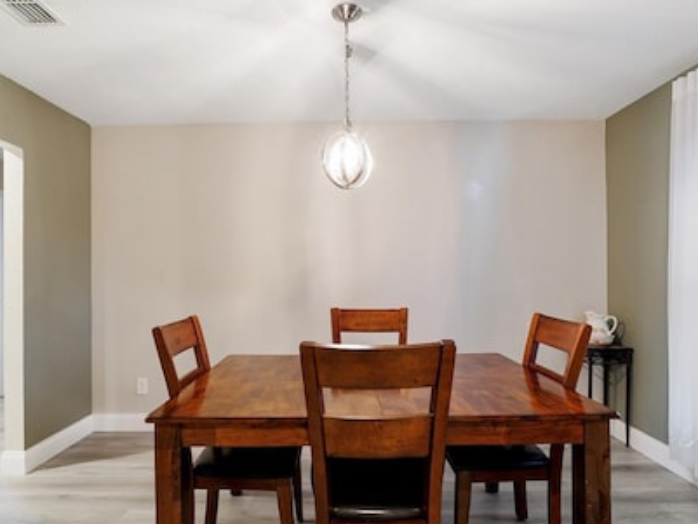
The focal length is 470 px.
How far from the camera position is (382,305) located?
11.4 feet

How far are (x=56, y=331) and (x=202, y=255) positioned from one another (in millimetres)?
1066

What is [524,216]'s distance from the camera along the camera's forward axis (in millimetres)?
3492

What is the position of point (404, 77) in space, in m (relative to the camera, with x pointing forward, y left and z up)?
(2.73, -0.31, 1.04)

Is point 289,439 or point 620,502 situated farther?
point 620,502

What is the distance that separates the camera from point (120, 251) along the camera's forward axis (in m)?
3.51

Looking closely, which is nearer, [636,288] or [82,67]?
[82,67]

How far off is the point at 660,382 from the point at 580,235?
1.13 meters

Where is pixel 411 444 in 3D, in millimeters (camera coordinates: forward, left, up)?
(1292, -172, -507)

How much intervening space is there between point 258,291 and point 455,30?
2.14 m

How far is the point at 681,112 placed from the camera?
8.28 feet

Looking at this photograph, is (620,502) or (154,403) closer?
(620,502)

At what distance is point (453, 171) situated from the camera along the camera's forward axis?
3.50 metres

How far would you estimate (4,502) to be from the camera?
237 cm

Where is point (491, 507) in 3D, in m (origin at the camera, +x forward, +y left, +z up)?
(2.36, -0.72, -1.24)

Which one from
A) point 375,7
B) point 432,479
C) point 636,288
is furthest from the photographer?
point 636,288

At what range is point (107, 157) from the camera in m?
3.53

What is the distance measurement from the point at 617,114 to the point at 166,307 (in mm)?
3508

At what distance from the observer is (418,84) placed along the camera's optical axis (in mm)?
2830

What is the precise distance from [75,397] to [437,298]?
8.74 ft

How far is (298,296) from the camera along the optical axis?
347cm

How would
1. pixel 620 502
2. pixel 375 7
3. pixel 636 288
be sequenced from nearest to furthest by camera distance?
pixel 375 7 → pixel 620 502 → pixel 636 288

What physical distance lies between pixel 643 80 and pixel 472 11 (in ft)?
4.67
